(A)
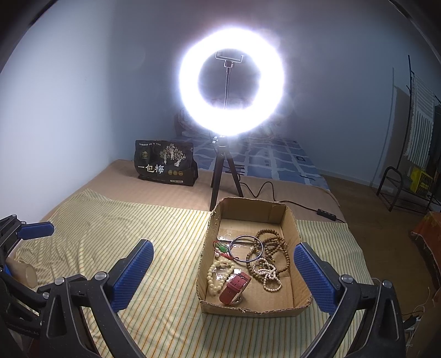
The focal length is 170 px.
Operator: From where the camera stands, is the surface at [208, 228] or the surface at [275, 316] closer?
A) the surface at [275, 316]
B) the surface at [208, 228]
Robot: A) the surface at [275, 316]
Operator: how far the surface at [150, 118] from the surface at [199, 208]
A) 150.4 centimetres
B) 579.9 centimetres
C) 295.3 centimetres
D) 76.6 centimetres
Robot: D) 76.6 centimetres
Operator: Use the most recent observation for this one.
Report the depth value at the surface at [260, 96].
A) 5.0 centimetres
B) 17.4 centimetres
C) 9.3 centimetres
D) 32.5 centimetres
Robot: D) 32.5 centimetres
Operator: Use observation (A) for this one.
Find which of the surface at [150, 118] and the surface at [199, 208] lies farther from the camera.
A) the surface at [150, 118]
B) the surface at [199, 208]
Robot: A) the surface at [150, 118]
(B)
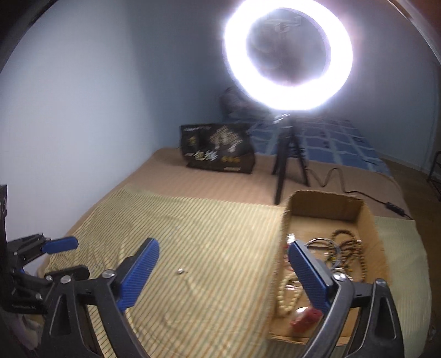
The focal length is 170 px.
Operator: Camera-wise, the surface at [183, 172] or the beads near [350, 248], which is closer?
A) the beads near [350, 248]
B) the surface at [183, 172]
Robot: A) the beads near [350, 248]
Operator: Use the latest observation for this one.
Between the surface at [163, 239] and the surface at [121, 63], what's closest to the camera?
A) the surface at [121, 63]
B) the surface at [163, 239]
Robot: B) the surface at [163, 239]
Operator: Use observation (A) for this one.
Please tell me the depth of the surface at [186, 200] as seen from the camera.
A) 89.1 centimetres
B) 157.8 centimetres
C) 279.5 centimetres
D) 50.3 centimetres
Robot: D) 50.3 centimetres
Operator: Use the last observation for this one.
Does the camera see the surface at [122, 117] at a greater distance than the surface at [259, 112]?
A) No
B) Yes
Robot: A) No
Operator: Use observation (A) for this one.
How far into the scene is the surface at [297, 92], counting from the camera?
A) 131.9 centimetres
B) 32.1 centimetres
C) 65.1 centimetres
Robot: A) 131.9 centimetres
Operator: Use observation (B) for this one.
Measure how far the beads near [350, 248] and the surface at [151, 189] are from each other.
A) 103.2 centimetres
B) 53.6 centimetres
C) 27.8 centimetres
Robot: B) 53.6 centimetres
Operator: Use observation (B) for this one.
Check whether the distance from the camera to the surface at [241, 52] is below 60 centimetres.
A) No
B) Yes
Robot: B) Yes
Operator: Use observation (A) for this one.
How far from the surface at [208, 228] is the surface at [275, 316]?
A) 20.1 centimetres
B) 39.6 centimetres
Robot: A) 20.1 centimetres
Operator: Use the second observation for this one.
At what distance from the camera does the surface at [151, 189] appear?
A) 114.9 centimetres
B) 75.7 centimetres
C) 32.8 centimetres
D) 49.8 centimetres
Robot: D) 49.8 centimetres
